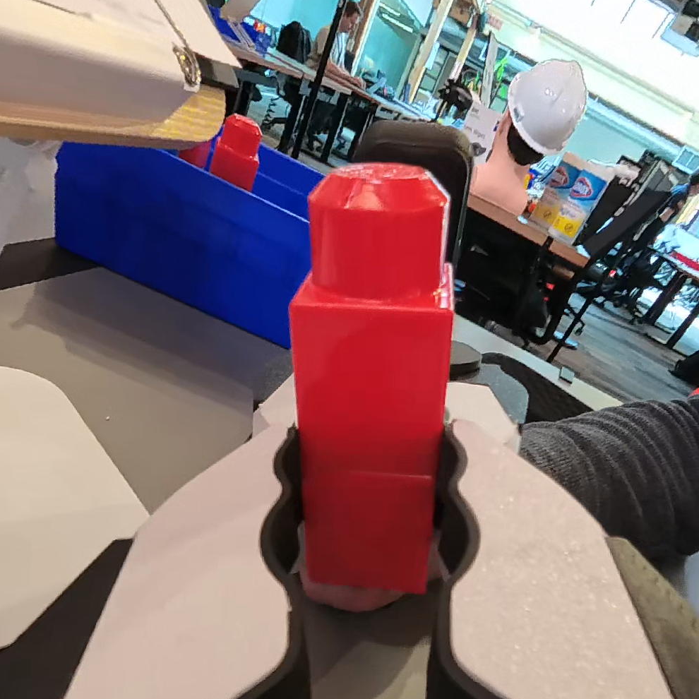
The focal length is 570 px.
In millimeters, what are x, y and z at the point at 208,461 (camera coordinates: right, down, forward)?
(-78, 65, 317)

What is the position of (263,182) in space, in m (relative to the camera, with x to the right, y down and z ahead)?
(-0.084, -0.159, 0.635)

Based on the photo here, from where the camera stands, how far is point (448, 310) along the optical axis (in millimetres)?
110

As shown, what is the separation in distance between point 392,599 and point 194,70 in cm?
22.6

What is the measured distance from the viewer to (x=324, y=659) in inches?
8.89

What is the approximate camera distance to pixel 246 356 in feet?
1.47

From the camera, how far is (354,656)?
9.18 inches

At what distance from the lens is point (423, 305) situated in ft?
0.36

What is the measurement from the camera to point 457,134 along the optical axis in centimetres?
23.3

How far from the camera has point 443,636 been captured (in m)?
0.07

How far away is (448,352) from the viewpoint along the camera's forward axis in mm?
113

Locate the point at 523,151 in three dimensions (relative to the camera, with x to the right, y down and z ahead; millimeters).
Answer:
(492, -521, 1724)

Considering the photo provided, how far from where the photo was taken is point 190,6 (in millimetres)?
263
